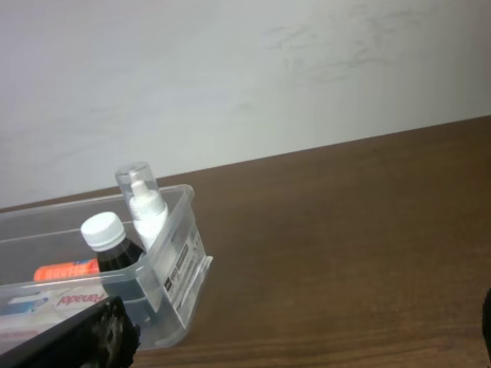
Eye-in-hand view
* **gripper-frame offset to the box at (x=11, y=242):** 30.6 cm left, 13.6 cm down, 23.8 cm forward
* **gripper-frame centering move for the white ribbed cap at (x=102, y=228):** 16.1 cm left, 8.0 cm down
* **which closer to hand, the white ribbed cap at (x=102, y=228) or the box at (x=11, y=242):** the white ribbed cap
